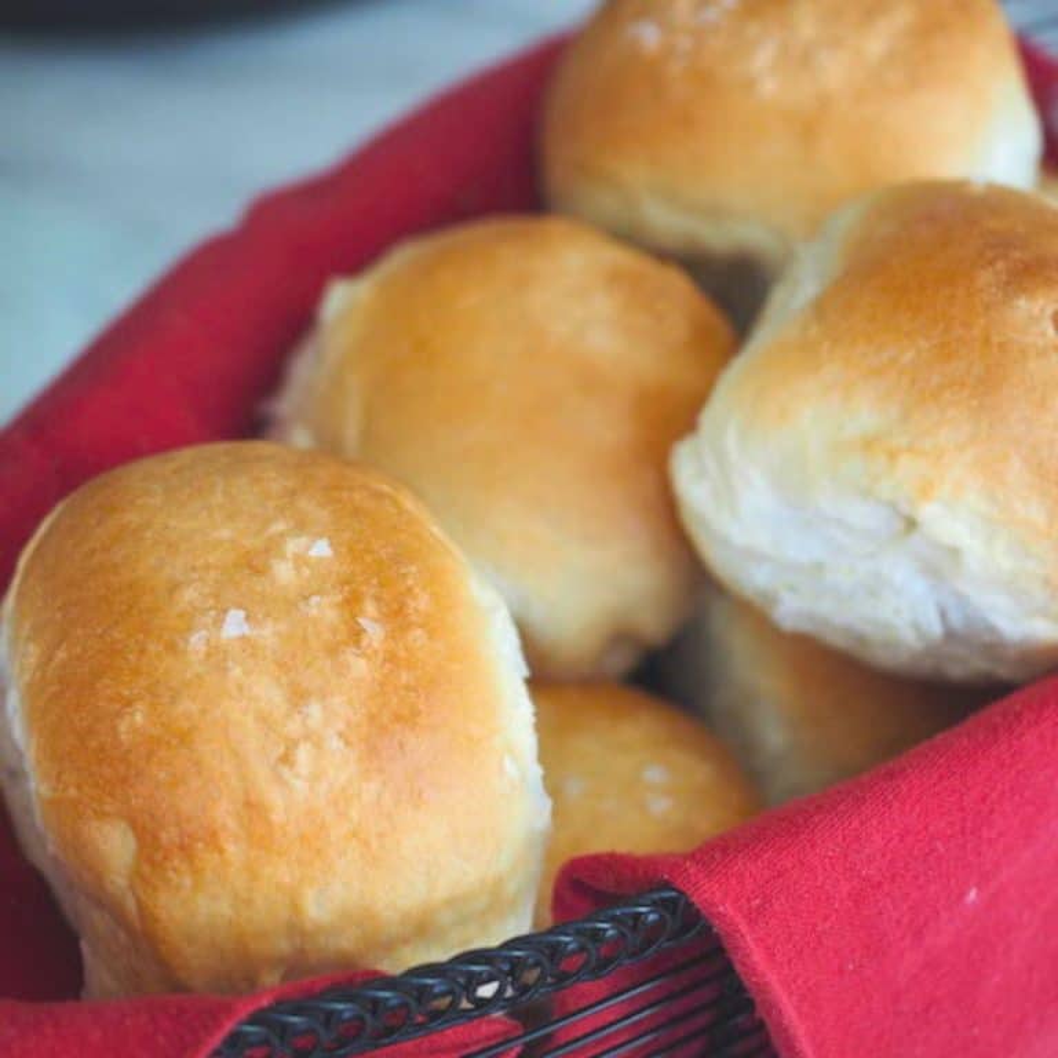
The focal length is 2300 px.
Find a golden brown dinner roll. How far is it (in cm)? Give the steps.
Pixel: (528, 419)
Edges: (404, 245), (677, 626)
Size in pixels = √((677 − 404)² + (626 − 245)²) = 469 px
Physical size ≈ 6.8 cm
Distance from the camera = focal length × physical size ÷ size in pixels = 2300 × 6.8 ÷ 469 = 33.3 cm
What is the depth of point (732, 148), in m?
0.354
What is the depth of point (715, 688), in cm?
34.5
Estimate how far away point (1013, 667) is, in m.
0.305
